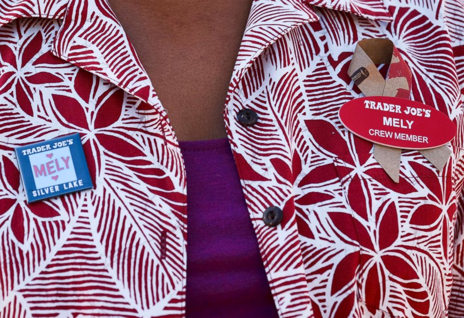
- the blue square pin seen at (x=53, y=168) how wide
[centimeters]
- 3.8 centimeters
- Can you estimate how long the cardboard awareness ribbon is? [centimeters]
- 9.3 centimeters
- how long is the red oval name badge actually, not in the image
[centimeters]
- 7.5 centimeters
